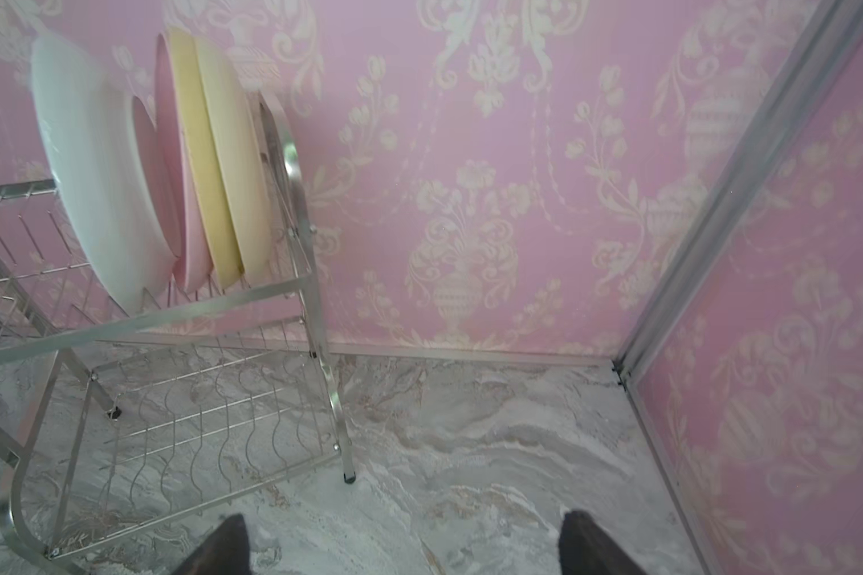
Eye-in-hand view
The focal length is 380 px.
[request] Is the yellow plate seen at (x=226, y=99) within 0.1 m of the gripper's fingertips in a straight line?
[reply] no
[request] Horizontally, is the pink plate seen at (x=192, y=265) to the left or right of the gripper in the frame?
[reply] left
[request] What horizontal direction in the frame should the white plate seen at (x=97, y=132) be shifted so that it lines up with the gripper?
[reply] right
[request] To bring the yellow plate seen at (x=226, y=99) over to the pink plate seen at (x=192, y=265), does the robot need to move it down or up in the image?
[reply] down
